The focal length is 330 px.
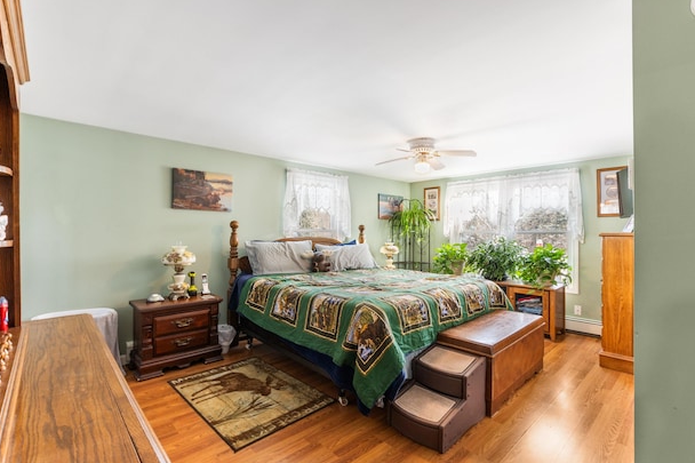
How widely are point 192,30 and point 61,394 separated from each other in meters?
1.60

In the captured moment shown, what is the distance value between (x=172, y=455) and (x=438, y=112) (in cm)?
291

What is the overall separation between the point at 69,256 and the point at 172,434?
192 cm

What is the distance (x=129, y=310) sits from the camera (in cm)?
328

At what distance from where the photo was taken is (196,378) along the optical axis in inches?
113

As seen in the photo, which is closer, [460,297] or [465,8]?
[465,8]

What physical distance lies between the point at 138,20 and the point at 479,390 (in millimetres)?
2869

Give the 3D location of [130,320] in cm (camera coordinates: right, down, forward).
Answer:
(-213, 88, 328)

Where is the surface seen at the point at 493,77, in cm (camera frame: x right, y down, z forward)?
(91, -96, 207)

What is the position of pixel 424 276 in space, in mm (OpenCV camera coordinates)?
(898, 517, 3861)

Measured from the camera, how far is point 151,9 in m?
1.49

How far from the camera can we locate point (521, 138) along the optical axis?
133 inches

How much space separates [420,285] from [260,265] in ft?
5.74

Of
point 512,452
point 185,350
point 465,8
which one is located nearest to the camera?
point 465,8

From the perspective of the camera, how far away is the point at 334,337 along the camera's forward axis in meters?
2.42

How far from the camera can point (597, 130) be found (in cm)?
311

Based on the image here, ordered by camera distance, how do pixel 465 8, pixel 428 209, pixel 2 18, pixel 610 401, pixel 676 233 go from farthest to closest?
pixel 428 209 → pixel 610 401 → pixel 465 8 → pixel 2 18 → pixel 676 233

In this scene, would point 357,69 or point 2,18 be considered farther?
point 357,69

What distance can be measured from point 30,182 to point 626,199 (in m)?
5.45

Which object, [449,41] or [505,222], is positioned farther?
[505,222]

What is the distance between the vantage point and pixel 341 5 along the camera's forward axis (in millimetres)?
1442

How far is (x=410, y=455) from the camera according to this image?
192cm

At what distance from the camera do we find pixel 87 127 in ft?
9.96
